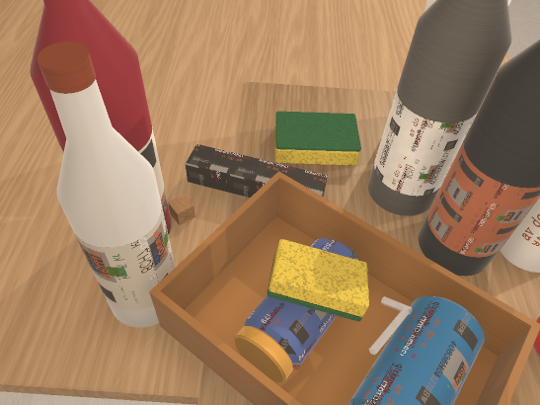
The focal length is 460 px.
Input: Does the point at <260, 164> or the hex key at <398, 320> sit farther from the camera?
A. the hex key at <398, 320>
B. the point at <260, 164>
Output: B
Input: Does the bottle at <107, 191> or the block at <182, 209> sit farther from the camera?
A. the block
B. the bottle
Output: A
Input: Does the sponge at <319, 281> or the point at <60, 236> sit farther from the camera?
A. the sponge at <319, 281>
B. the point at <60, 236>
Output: B
